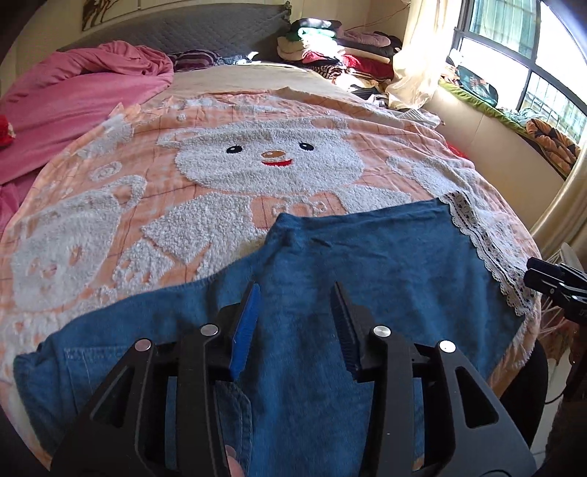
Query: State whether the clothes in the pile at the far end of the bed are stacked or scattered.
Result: Stacked in a pile
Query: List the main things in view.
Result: Bed, patterned blanket, blue garment, pillow, stacked clothes, curtains, window, grippers
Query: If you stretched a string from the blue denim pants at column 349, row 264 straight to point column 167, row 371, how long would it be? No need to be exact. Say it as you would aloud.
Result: Sixteen centimetres.
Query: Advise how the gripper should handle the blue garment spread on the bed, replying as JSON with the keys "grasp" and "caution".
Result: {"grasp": "pinch the fabric at an edge and lift slowly", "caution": "avoid catching the blanket underneath"}
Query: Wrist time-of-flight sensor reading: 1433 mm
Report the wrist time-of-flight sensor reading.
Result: 1433 mm
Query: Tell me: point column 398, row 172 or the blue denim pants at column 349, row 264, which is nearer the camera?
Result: The blue denim pants at column 349, row 264.
